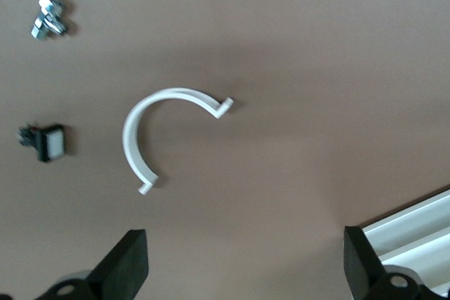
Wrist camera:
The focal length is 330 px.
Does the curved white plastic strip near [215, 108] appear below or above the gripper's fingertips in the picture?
above
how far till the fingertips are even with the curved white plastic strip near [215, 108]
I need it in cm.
29.0 cm
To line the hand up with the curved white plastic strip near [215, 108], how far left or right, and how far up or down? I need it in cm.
left: 6.2 cm; up: 3.7 cm
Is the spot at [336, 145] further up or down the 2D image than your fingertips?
up
